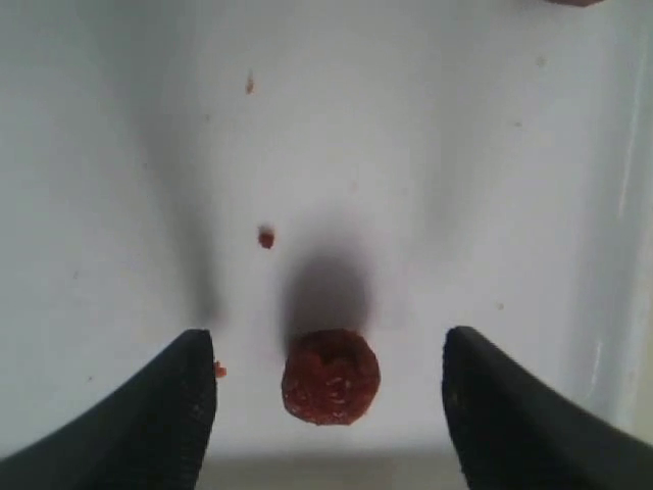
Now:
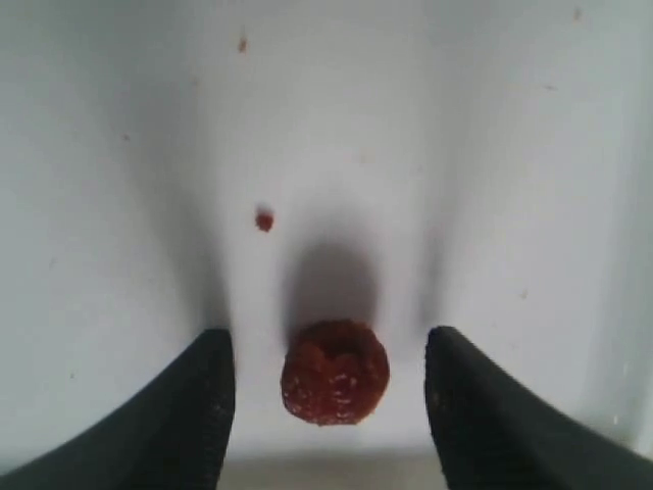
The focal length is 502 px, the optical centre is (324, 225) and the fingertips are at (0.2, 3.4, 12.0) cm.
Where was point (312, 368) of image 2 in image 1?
[311, 372]
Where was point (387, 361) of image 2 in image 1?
[377, 366]
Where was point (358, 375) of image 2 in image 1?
[352, 378]
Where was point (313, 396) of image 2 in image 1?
[312, 397]
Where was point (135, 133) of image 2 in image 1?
[152, 160]
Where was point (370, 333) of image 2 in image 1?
[362, 340]
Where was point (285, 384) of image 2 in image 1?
[285, 386]
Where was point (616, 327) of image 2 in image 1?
[583, 332]
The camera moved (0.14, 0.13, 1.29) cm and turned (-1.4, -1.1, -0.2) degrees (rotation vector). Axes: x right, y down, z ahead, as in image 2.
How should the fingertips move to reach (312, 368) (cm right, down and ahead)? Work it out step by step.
In image 1: (311, 372)
Lens distortion: small
Corrected for the turn = (311, 372) rotated by (1.4, 1.1, 0.2) degrees = (320, 359)
Parallax in y = 359 - 368 = -9 px, too small to triangulate
Depth ~ 11.0 cm
Right of the camera = (x - centre x) * depth / focal length = (312 - 324) * 11.0 / 502 = -0.3 cm
Down from the camera = (y - centre y) * depth / focal length = (368 - 225) * 11.0 / 502 = 3.1 cm
Offset = (right, down, depth) - fingertips = (-0.3, 3.1, 11.0) - (0.2, 3.4, 12.0) = (-0.5, -0.3, -1.0) cm
Between the fingers? yes
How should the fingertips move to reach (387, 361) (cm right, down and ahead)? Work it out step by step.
In image 1: (377, 366)
Lens distortion: small
Corrected for the turn = (377, 366) rotated by (1.4, 1.1, 0.2) degrees = (386, 353)
Parallax in y = 353 - 361 = -8 px, too small to triangulate
Depth ~ 11.8 cm
Right of the camera = (x - centre x) * depth / focal length = (387 - 324) * 11.8 / 502 = 1.5 cm
Down from the camera = (y - centre y) * depth / focal length = (361 - 225) * 11.8 / 502 = 3.2 cm
Offset = (right, down, depth) - fingertips = (1.5, 3.2, 11.8) - (0.2, 3.4, 12.0) = (1.3, -0.2, -0.2) cm
Between the fingers? yes
